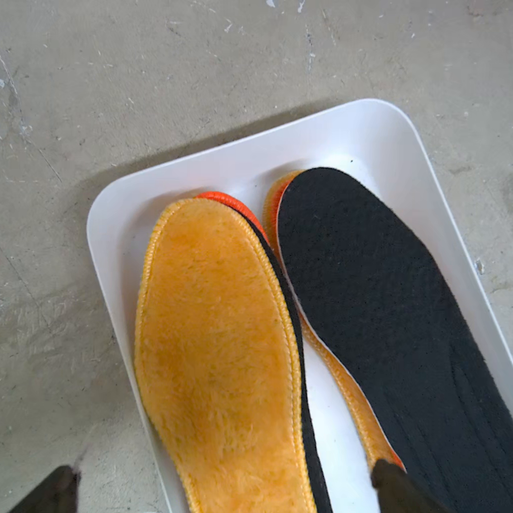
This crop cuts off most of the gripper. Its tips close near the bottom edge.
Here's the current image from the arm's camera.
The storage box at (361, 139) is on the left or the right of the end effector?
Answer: The storage box at (361, 139)? right.
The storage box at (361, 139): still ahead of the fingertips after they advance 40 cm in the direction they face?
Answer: No.
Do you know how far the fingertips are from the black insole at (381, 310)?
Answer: Roughly 12.9 cm.
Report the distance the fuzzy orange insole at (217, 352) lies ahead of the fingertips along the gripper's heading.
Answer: About 7.5 cm.
